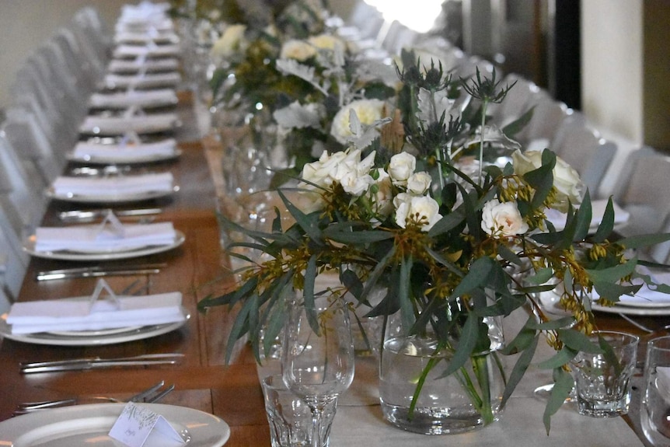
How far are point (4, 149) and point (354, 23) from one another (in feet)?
33.1

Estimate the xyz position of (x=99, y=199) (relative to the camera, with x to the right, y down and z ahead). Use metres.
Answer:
(-0.67, -0.07, 4.43)

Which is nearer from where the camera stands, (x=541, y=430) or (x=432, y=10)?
(x=541, y=430)

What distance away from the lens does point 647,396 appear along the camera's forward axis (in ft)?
6.31

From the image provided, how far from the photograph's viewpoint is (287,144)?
3.68 meters

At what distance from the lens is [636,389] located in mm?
2321

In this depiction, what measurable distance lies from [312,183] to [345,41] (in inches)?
110

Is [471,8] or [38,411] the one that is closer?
[38,411]

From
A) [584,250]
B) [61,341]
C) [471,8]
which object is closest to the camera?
[584,250]

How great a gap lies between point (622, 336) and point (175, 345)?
3.00 feet

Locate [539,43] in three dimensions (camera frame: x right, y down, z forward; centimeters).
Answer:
(153, -135, 1158)

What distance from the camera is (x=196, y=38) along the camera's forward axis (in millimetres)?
8023

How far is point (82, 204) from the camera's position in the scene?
178 inches

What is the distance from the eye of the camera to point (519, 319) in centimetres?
284

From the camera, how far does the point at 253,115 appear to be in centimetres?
438

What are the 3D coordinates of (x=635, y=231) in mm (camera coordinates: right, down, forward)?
(790, 20, 4073)

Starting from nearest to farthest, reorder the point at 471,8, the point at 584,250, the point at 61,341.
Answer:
1. the point at 584,250
2. the point at 61,341
3. the point at 471,8

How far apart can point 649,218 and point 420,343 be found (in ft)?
7.29

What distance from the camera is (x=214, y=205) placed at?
14.1 feet

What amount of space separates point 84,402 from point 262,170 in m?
1.69

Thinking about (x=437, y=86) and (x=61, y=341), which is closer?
(x=437, y=86)

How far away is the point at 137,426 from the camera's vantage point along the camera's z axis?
2077 mm

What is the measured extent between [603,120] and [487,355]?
848 centimetres
